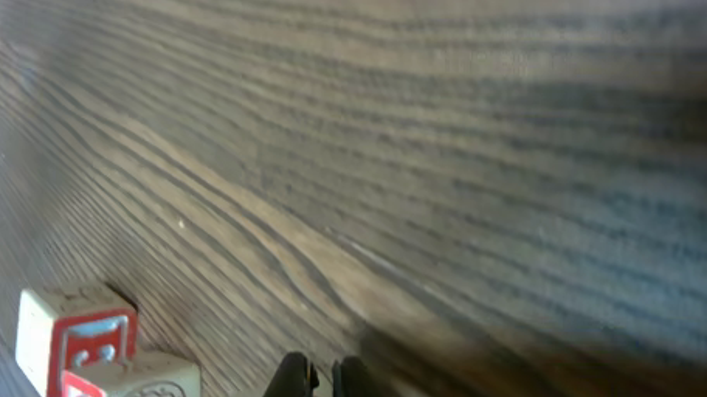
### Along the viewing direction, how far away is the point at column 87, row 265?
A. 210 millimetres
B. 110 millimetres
A.

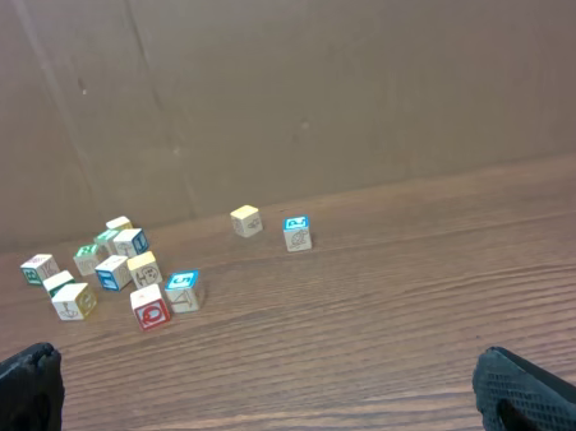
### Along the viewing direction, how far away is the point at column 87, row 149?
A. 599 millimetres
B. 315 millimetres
A.

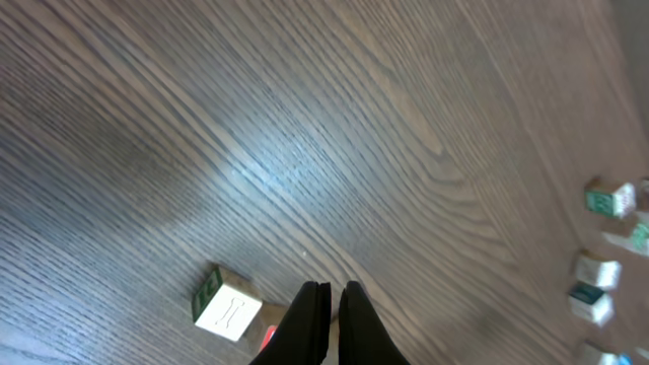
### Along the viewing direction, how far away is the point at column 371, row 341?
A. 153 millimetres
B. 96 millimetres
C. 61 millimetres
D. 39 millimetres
C.

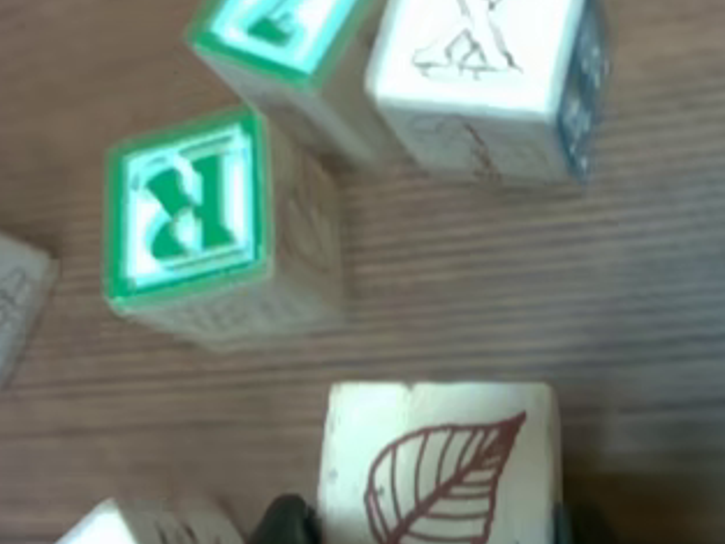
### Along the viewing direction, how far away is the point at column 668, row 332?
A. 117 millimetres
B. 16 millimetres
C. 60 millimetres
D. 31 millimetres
A.

